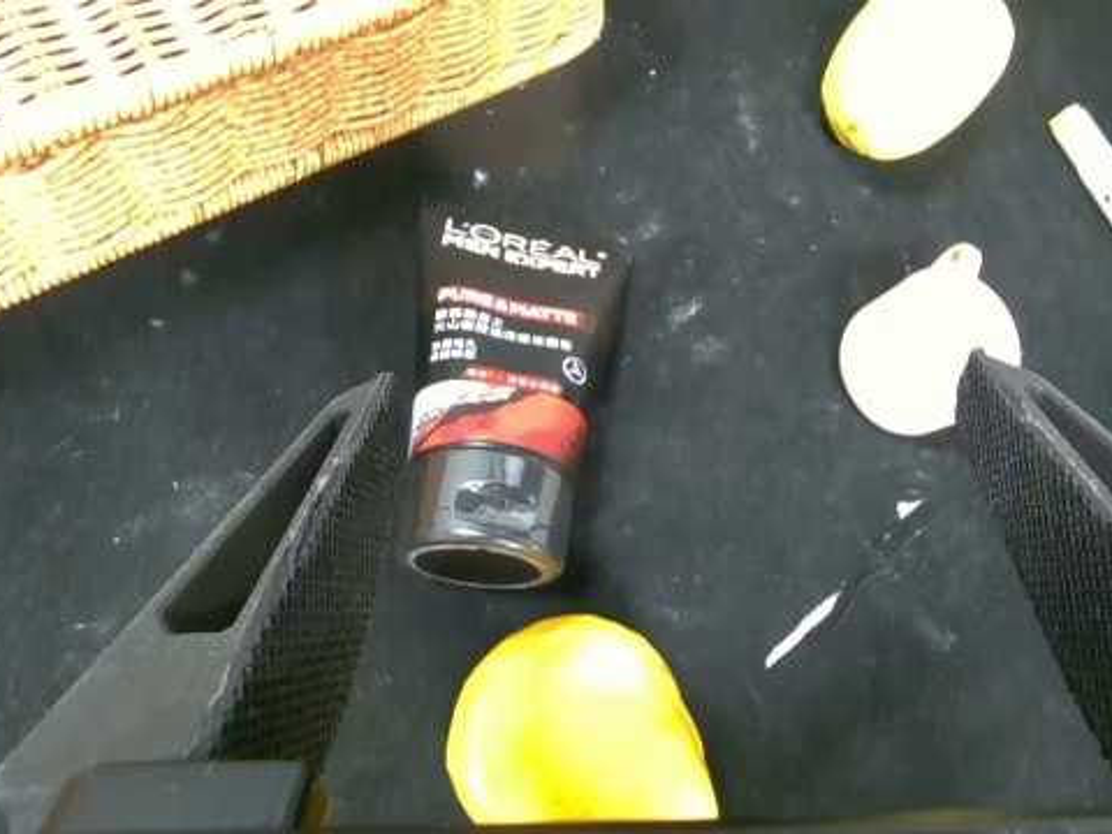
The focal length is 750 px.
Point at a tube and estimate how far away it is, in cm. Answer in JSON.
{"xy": [524, 293], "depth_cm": 24.5}
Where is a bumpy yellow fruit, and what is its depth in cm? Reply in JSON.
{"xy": [575, 742], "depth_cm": 17.7}
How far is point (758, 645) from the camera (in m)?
0.259
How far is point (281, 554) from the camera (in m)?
0.079
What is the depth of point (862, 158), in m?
0.321
